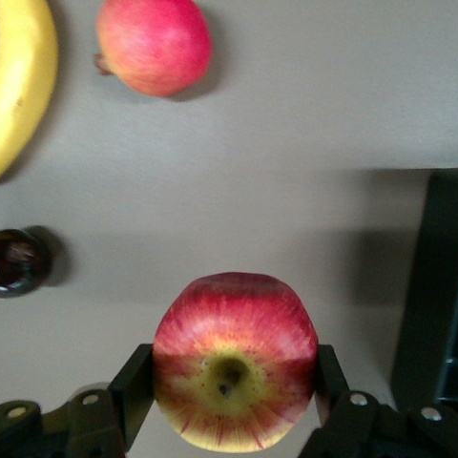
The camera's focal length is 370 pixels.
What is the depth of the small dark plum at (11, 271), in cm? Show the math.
Actual size ~ 5.8 cm
Opposite edges: (11, 229), (11, 297)
Apparent size = 297 - 229 = 68 px
Depth = focal length * actual size / apparent size = 370 * 5.8 / 68 = 31.6 cm
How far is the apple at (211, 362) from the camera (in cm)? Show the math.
Actual size ~ 6.2 cm
Opposite edges: (154, 362), (315, 362)
Apparent size = 315 - 154 = 161 px
Depth = focal length * actual size / apparent size = 370 * 6.2 / 161 = 14.2 cm
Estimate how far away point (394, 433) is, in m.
0.10
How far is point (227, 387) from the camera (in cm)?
13.5
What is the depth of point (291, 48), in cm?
30.1
